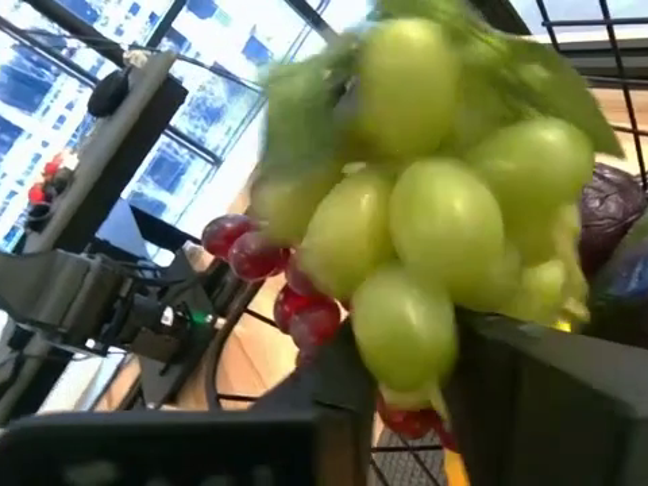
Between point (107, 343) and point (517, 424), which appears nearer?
point (517, 424)

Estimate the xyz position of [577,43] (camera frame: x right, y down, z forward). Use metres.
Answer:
(0.172, -0.136, 0.281)

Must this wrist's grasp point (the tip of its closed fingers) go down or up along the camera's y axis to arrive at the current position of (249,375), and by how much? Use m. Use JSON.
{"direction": "down", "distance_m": 0.101}

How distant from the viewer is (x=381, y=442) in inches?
10.21

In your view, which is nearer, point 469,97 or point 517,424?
point 517,424

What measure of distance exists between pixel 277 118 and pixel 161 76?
2.549 ft

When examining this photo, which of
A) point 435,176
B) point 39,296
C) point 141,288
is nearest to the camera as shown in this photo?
point 435,176

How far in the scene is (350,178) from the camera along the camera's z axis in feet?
0.324

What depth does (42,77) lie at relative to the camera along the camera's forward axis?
7.479ft

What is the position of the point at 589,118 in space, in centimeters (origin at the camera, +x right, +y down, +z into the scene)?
(6.3, -3.0, 9.7)

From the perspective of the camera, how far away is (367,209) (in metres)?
0.092

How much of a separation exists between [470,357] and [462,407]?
12 millimetres

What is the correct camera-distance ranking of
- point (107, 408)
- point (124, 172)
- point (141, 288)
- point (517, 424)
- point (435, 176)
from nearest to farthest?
1. point (517, 424)
2. point (435, 176)
3. point (141, 288)
4. point (107, 408)
5. point (124, 172)

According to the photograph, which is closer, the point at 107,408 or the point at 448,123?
the point at 448,123

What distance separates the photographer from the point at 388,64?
0.089 m

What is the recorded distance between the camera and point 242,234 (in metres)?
0.170

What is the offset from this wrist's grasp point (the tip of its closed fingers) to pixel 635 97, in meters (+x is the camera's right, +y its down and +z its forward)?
(0.161, -0.104, 0.131)

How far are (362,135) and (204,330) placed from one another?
408mm

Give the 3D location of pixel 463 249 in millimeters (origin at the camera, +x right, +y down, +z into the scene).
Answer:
(27, 1, 82)

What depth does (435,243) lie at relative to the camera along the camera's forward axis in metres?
0.083

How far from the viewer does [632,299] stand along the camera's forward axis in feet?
0.406

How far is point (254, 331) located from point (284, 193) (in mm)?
337

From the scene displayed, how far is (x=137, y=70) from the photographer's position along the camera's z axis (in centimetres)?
86.2

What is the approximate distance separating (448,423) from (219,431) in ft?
0.193

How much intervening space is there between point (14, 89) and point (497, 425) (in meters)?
2.784

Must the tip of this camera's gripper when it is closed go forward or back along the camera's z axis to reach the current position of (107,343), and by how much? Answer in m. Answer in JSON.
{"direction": "forward", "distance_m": 0.325}

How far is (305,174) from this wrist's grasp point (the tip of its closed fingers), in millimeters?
44
